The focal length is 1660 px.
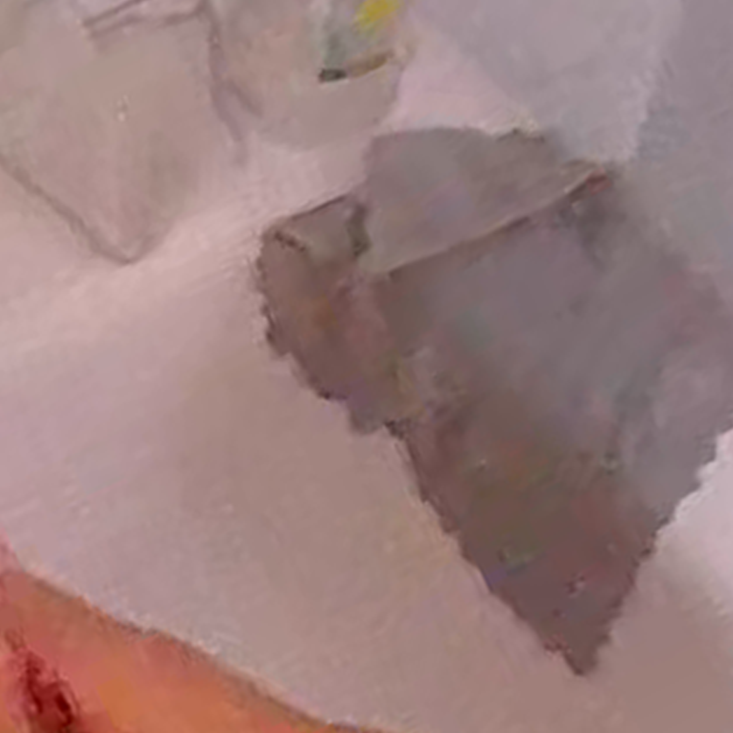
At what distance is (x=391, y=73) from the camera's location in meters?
0.775

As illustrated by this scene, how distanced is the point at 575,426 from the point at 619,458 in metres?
0.023

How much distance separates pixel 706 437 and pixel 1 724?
0.369 metres

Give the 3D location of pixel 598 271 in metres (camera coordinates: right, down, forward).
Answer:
(0.100, -0.041, 0.729)

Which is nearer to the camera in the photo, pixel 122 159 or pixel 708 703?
pixel 708 703

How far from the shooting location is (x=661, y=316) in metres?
0.724

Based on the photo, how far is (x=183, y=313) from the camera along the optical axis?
78.3cm

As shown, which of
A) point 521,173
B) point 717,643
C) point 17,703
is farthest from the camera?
point 521,173

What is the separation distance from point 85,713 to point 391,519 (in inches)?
13.42

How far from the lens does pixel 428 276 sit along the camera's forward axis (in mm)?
714

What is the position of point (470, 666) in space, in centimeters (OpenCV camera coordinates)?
(4.5, 13.2, 74.7)

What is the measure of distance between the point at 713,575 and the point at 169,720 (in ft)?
0.954

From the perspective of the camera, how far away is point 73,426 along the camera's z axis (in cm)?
77.8

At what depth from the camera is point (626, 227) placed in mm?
740

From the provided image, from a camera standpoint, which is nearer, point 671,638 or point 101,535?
point 671,638

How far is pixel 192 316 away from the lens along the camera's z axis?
784mm

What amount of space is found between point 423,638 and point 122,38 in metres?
0.305

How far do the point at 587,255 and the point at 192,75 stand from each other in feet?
0.657

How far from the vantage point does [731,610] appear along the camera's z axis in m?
0.653

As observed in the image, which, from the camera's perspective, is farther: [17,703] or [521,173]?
[521,173]

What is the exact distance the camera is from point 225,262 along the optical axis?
2.564ft

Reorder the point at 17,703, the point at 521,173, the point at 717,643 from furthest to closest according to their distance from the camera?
1. the point at 521,173
2. the point at 717,643
3. the point at 17,703

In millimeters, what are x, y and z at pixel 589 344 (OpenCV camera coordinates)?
(93, -10, 708)
